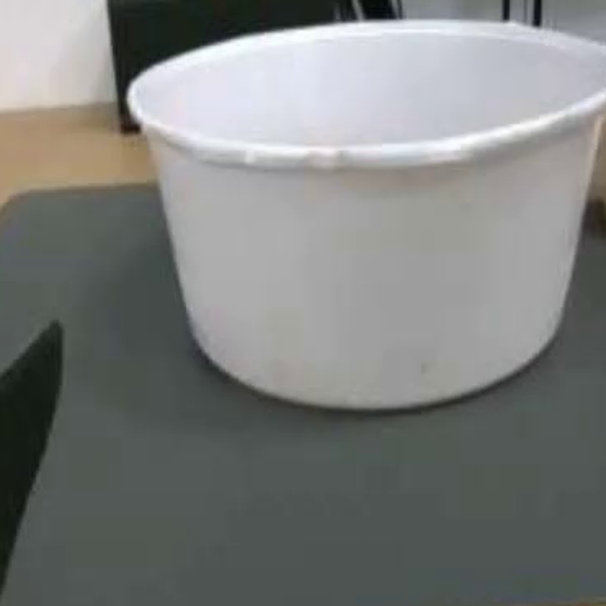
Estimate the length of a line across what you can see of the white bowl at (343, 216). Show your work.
Physical size ≈ 17.9 cm
Edges: (168, 223), (583, 207)
Size in the image = √((583 - 168)² + (223 - 207)²) = 415 px
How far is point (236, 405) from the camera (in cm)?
36.1
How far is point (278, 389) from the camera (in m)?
0.352
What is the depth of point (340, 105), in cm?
48.9
